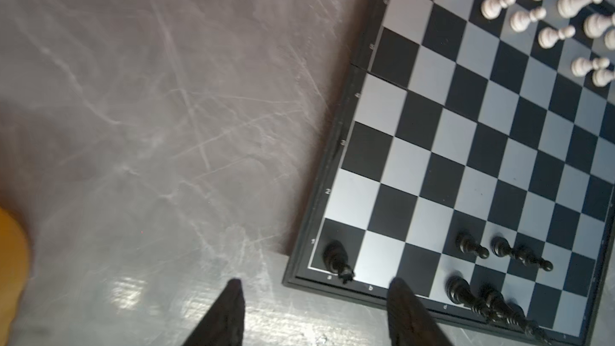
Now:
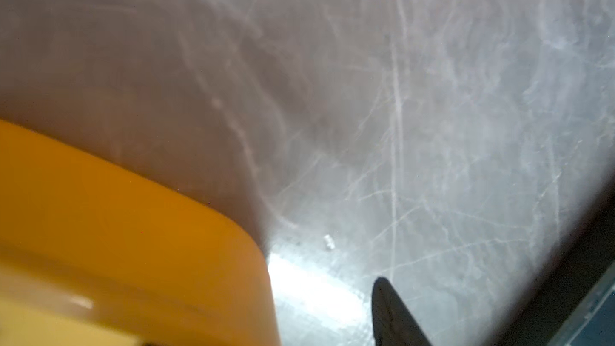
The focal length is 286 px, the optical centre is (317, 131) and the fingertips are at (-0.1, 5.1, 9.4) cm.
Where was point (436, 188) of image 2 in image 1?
[214, 83]
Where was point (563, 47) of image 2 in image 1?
out of view
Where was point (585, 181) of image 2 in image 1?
[327, 63]
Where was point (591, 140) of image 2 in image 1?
[318, 36]
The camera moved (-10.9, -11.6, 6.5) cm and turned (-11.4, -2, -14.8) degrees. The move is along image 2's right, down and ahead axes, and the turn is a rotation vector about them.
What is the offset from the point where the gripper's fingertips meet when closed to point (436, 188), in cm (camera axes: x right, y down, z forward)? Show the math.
In image 1: (214, 83)
Lens distortion: small
With the camera's turn undone = (214, 83) rotated by (11.4, 2, 14.8) degrees = (243, -2)
Parallax in x = 243 - 436 = -193 px
Pixels from centre = 243 - 317 = -74 px
Depth = (focal length * move right - pixels from centre * move ahead) / parallax = (286 * (-10.9) - (-74) * 6.5) / (-193) = (-3117.4 - (-481)) / (-193) = -2636.4 / (-193) = 13.7 cm
Right of the camera ≈ 5.7 cm
Down from the camera ≈ 2.5 cm
From the fingertips = (right, down, depth) - fingertips = (5.7, 2.5, 13.7) - (-0.1, 5.1, 9.4) = (5.8, -2.6, 4.3) cm
Between the fingers? no
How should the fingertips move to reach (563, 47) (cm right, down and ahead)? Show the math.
In image 1: out of view, so can't triangulate
Depth ≈ 13.0 cm
Right of the camera ≈ 11.2 cm
Down from the camera ≈ -3.6 cm
From the fingertips = (right, down, depth) - fingertips = (11.2, -3.6, 13.0) - (-0.1, 5.1, 9.4) = (11.3, -8.7, 3.6) cm
Between the fingers? no
